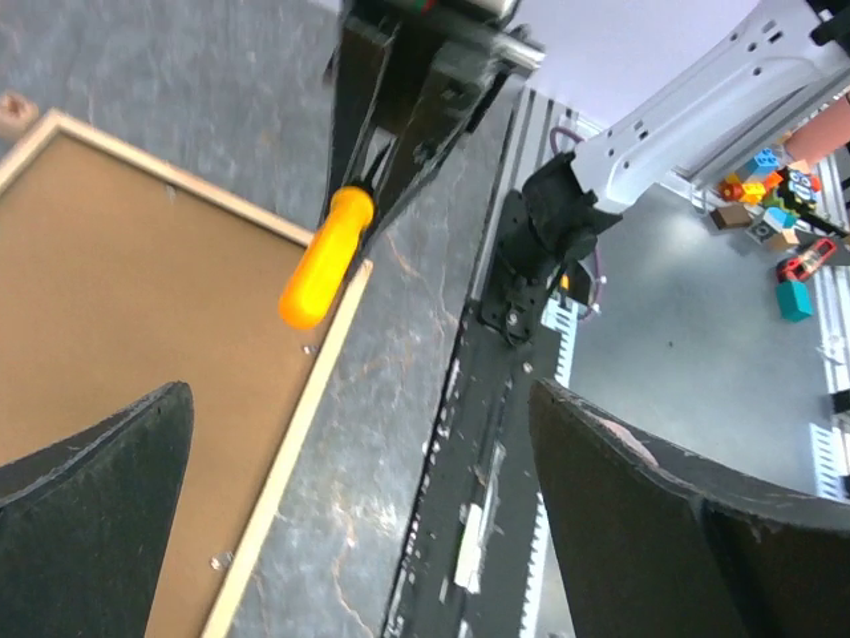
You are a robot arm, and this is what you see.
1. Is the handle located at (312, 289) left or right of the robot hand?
Left!
